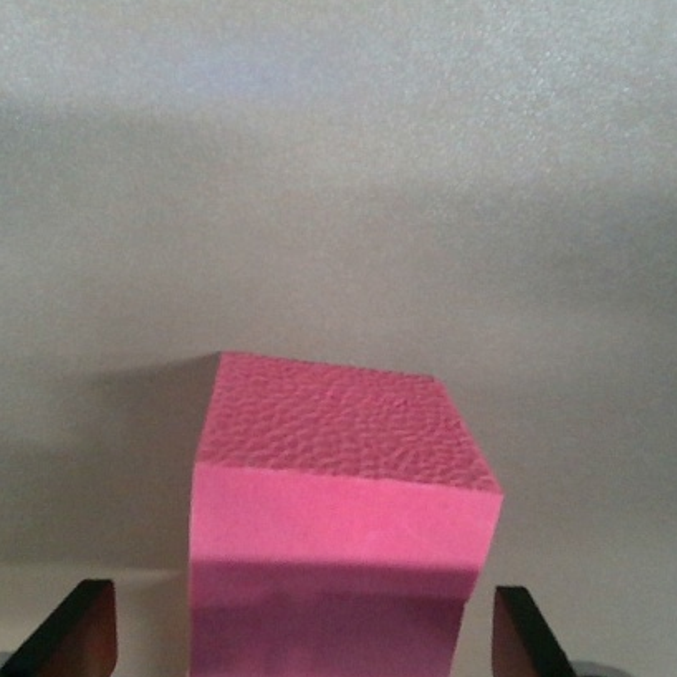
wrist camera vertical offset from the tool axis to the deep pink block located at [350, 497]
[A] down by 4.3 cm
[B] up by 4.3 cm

[B]

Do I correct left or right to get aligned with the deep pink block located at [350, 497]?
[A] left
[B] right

[B]

